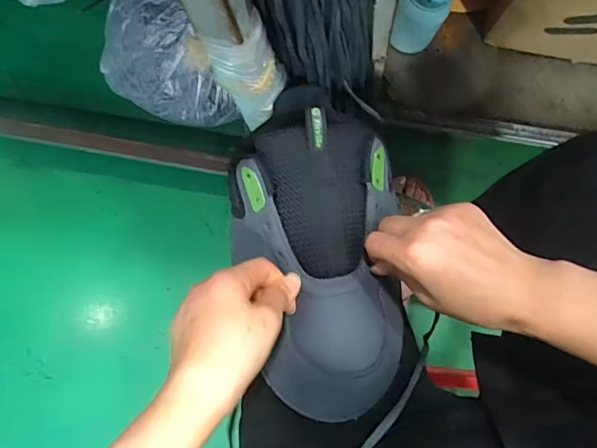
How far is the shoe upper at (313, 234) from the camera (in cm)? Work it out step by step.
Endpoints: (307, 86), (326, 422)
Actual size ≈ 27.3 cm
Apparent size = √((326 − 307)² + (422 − 86)²) = 337 px
Focal length ≈ 470 px
Depth = focal length × actual size / apparent size = 470 × 27.3 / 337 = 38.1 cm
